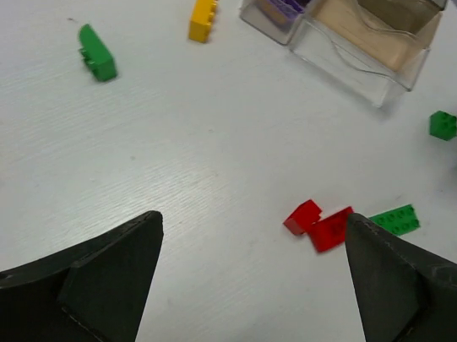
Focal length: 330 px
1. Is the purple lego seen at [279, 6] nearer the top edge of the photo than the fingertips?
Yes.
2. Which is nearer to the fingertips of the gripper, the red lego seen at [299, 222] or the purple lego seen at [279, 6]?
The red lego.
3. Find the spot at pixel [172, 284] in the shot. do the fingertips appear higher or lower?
Higher.
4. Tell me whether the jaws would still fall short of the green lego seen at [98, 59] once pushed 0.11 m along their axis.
Yes.
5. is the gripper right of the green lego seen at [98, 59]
Yes.
